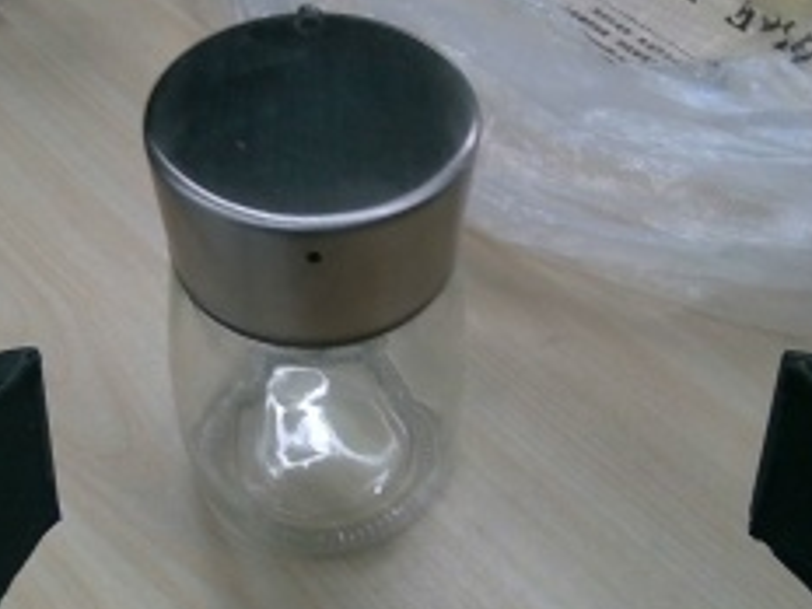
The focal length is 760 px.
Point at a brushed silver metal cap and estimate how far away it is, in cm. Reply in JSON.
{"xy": [313, 120], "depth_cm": 11.3}
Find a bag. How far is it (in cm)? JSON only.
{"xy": [771, 85], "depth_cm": 27.3}
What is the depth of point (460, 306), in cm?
22.9
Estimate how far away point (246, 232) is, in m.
0.105
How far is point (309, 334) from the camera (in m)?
0.119
